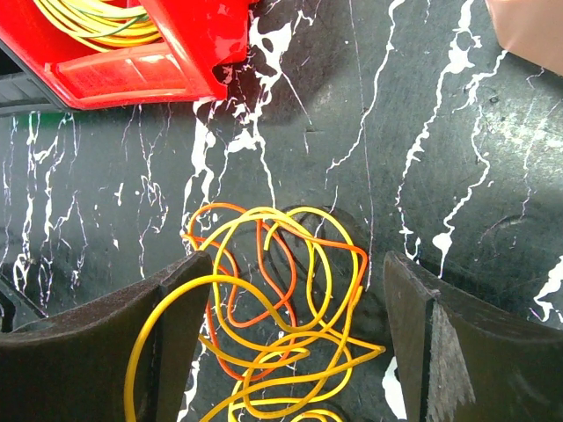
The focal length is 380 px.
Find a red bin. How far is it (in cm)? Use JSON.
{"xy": [159, 72], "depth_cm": 17.4}
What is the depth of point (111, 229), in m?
0.265
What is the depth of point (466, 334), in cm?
7.2
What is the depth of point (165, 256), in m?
0.235
